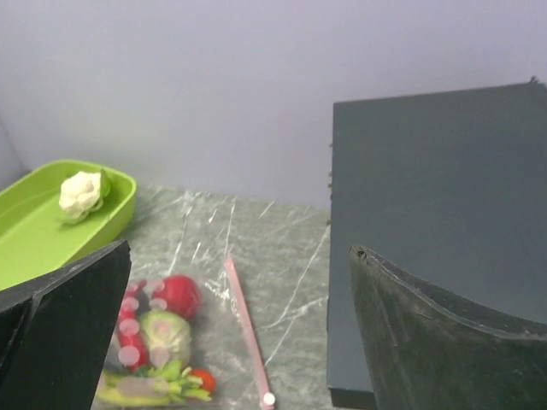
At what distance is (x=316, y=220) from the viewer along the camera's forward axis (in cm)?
82.0

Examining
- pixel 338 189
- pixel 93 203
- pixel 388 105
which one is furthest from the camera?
pixel 93 203

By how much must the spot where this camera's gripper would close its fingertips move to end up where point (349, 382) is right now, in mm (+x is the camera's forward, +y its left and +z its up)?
(140, -74, -118)

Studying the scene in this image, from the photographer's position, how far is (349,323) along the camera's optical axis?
0.325 metres

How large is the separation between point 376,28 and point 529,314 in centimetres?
46.4

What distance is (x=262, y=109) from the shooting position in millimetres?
722

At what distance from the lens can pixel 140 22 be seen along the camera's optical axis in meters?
0.655

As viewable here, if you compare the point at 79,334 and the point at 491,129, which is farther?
the point at 491,129

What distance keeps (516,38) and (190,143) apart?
607mm

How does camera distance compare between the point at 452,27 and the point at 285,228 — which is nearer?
the point at 452,27

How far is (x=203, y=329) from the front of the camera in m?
0.623

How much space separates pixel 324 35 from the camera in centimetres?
61.1

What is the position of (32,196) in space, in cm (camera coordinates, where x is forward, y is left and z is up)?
(82.0, 56.0, 2.1)

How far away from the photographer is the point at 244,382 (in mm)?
558

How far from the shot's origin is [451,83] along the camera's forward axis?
623 mm

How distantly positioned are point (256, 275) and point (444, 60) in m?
0.486

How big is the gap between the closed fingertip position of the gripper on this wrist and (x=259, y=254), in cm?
60.4

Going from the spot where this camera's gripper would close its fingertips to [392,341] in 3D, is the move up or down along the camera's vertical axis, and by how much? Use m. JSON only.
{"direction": "down", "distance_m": 0.019}

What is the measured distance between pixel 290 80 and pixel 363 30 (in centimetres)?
14.7

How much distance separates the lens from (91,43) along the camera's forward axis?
2.298ft

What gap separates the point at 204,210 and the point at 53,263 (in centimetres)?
32.9

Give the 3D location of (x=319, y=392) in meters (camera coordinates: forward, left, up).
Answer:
(0.550, -0.067, -0.276)

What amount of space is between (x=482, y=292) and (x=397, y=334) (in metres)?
0.271

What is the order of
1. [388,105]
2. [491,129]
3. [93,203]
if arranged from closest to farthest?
[491,129] < [388,105] < [93,203]

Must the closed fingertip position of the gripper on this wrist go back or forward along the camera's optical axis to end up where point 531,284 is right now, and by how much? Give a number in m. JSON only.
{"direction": "forward", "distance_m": 0.176}

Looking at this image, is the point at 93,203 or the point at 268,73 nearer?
the point at 268,73

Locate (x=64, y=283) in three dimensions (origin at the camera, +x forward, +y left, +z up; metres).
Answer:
(0.096, 0.056, -0.021)
